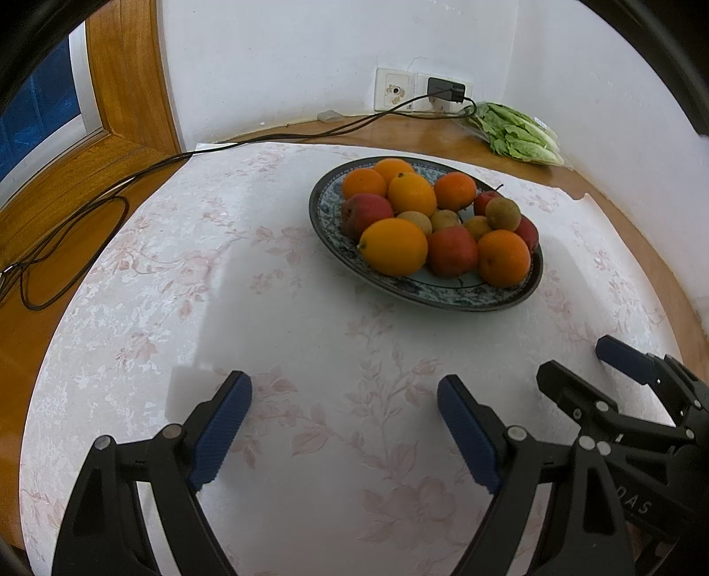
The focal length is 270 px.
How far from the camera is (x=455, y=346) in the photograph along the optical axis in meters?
0.14

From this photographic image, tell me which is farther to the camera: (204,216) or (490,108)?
(490,108)

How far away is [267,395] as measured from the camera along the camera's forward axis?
0.381ft

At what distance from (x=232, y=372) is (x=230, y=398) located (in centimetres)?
1.7

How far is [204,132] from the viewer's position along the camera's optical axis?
11.68 inches

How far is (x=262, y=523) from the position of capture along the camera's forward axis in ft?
0.27

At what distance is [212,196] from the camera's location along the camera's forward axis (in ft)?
0.69

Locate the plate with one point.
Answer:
[425, 292]

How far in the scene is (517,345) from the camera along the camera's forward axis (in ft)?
0.45

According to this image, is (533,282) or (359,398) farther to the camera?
(533,282)

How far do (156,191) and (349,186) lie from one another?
22.2 cm

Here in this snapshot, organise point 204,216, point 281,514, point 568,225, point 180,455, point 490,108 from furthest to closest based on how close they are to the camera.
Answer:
point 490,108, point 568,225, point 204,216, point 281,514, point 180,455

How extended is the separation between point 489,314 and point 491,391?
0.05m

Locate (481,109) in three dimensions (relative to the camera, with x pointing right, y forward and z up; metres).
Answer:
(0.238, 0.338, 0.335)

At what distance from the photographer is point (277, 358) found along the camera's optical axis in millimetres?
127

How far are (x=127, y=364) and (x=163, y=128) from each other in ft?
1.05

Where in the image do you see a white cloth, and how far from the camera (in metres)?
(221,288), 0.150 metres

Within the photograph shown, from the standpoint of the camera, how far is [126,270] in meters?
0.16

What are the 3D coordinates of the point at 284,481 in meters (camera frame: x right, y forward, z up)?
(-0.024, 0.094, -0.074)
